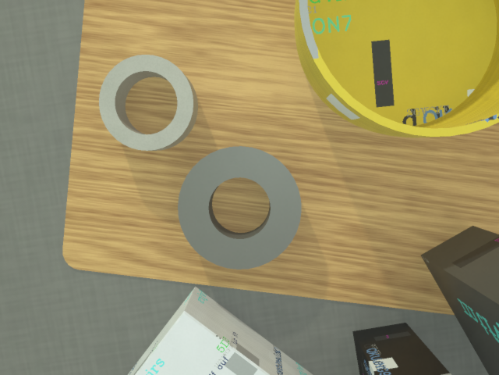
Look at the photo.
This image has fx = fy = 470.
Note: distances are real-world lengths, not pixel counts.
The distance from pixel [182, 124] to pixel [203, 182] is 3.1 cm.
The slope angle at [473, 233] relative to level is 90 deg.
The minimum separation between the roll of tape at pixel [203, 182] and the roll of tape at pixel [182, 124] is 1.6 cm.
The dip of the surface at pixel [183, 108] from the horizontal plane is 0 deg.
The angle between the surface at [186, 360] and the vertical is 90 deg.
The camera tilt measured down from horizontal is 86 deg.
